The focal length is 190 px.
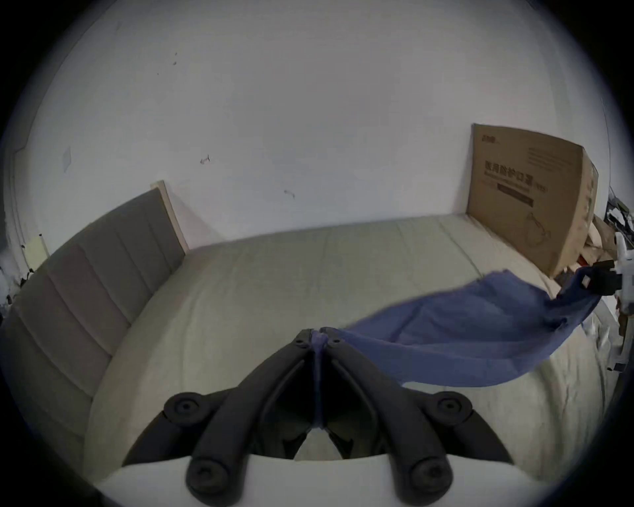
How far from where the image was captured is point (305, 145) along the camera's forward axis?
64.2cm

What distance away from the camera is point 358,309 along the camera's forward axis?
40.0 cm

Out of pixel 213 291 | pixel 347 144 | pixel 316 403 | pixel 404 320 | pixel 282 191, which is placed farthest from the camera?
pixel 282 191

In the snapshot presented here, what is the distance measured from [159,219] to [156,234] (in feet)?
0.261

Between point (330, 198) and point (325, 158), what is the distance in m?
0.166

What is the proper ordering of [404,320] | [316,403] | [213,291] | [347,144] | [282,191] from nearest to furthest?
[316,403] → [404,320] → [213,291] → [347,144] → [282,191]

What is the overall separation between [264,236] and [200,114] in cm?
61.5

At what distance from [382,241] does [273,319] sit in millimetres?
455

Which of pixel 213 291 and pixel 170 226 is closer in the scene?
pixel 213 291

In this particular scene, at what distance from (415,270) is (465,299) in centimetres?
16.6

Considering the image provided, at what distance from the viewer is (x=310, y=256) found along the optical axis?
61.5 centimetres

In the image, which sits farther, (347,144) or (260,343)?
(347,144)

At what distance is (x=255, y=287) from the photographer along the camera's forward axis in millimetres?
513

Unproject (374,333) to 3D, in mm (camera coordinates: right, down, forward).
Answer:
(111, 154, 336)

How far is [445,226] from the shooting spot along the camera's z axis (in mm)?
686

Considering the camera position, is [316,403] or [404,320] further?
[404,320]

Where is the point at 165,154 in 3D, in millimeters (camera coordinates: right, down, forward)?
(-691, -454, 589)

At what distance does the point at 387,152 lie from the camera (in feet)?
2.172

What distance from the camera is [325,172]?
2.303 feet

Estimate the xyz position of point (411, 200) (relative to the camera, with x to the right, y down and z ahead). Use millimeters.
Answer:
(430, -248, 770)

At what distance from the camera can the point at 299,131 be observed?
2.010 feet

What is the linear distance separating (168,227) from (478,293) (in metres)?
1.167

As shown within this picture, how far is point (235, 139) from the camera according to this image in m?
0.609
